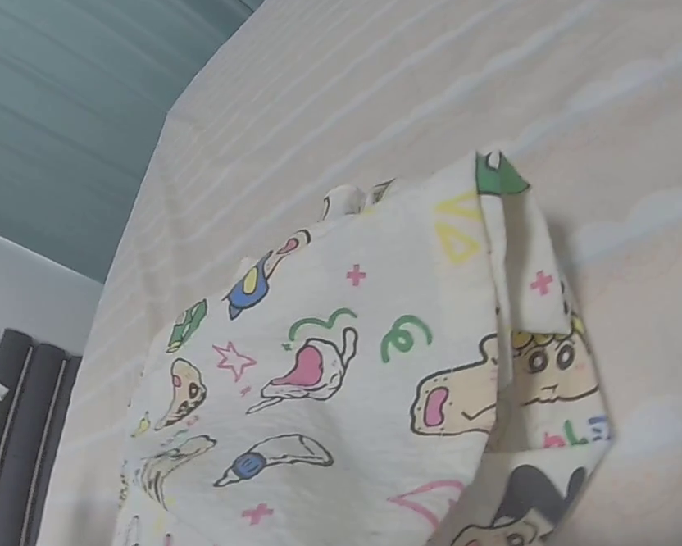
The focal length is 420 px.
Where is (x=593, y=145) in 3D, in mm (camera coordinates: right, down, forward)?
(113, -61, 178)

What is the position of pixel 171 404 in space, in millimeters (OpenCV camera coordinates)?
(-98, 74, 226)

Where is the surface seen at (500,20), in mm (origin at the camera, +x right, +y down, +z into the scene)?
(111, -181, 277)

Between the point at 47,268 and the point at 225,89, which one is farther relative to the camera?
the point at 47,268

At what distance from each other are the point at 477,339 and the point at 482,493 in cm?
5.0

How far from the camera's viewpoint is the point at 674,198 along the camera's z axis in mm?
140

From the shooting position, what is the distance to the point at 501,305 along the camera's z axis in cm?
12.5

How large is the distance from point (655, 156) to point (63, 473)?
0.71 metres

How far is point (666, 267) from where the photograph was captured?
13.2cm

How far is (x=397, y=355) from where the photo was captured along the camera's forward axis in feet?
0.44

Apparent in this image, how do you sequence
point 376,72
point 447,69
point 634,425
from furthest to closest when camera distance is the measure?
point 376,72, point 447,69, point 634,425

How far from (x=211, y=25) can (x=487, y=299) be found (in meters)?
1.59

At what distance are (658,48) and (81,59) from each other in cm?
174.0

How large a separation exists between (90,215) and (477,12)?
2.06 metres

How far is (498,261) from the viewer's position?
128mm

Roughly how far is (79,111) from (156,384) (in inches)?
67.61

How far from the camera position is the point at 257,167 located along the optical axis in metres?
0.45

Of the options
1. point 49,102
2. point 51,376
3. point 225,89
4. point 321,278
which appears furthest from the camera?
point 51,376

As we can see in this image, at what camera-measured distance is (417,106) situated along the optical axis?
29.2cm

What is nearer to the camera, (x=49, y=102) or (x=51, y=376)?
(x=49, y=102)

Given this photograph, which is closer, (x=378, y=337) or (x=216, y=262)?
(x=378, y=337)

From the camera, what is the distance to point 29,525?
131.4 cm

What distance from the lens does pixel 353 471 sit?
110 millimetres
